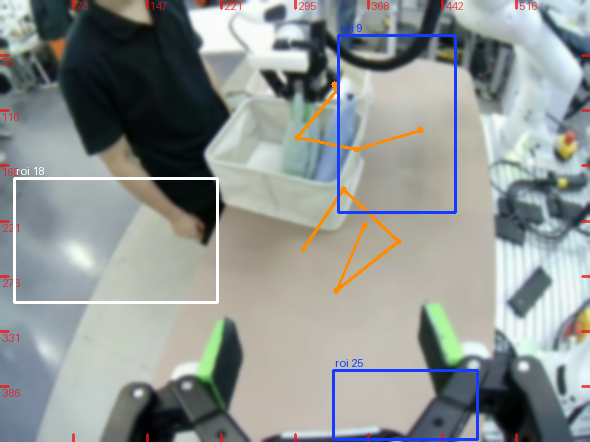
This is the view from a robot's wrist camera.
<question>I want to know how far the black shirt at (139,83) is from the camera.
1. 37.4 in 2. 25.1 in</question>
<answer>2</answer>
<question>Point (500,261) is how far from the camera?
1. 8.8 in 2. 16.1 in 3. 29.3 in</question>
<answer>3</answer>
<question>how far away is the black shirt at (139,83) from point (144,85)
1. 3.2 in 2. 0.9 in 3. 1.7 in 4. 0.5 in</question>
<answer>4</answer>
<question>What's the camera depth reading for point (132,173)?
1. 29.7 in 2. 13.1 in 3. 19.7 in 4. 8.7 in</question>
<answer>1</answer>
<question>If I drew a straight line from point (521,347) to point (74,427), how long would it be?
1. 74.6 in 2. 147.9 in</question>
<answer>1</answer>
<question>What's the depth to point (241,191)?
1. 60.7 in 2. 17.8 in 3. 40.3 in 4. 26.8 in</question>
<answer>4</answer>
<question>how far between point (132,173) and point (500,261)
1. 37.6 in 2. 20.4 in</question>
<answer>1</answer>
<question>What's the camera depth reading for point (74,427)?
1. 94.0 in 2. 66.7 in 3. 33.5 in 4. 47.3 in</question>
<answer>4</answer>
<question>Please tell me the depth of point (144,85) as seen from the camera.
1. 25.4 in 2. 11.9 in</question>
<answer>1</answer>
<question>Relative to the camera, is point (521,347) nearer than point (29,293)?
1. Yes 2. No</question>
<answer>1</answer>
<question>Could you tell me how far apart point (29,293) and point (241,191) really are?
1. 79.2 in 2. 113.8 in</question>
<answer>1</answer>
